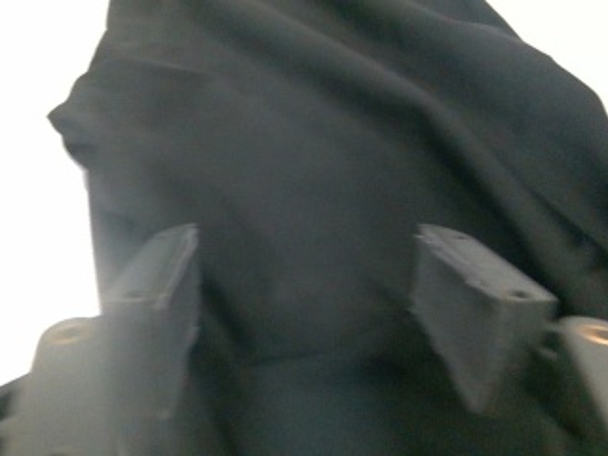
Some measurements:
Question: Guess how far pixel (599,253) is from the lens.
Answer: About 16.4 centimetres.

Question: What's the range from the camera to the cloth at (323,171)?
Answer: About 17.7 centimetres.

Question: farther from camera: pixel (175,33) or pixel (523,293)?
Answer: Pixel (175,33).

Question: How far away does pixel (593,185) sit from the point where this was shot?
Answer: About 17.2 centimetres.

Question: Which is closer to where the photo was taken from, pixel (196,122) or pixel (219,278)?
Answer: Pixel (219,278).

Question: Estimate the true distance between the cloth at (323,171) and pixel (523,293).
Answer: About 11.2 centimetres.

